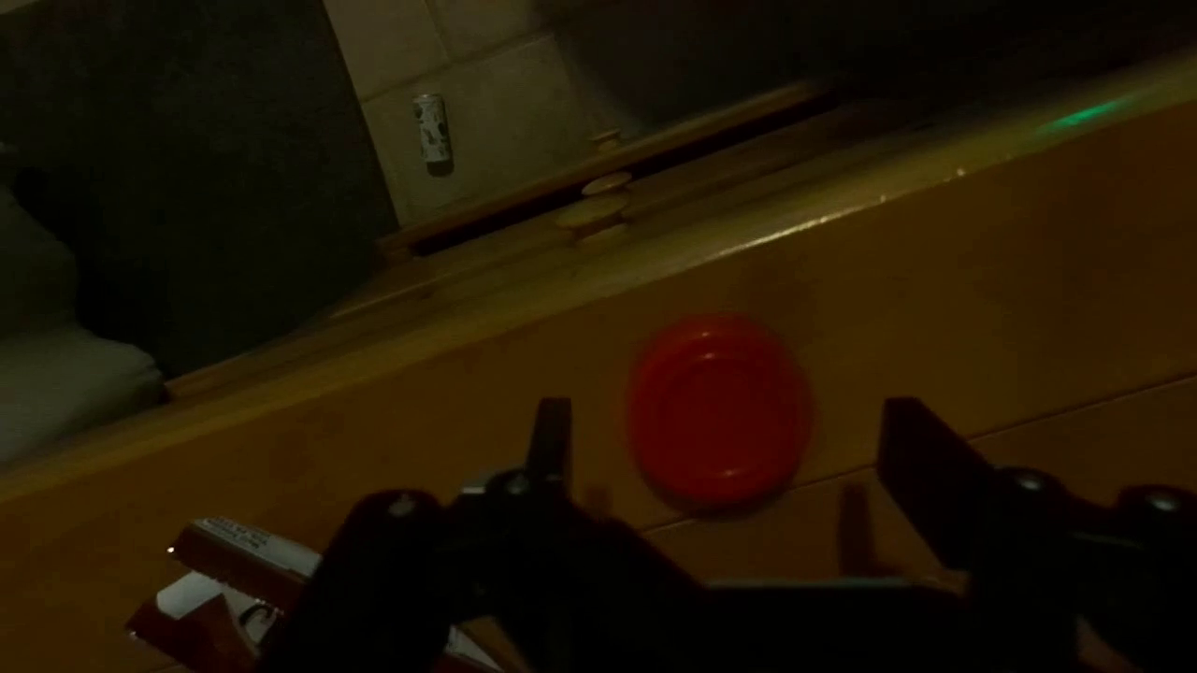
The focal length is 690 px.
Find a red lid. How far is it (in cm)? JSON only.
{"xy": [720, 403], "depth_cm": 20.3}
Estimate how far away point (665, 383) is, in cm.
20.1
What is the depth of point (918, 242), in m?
0.192
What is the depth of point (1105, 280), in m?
0.194
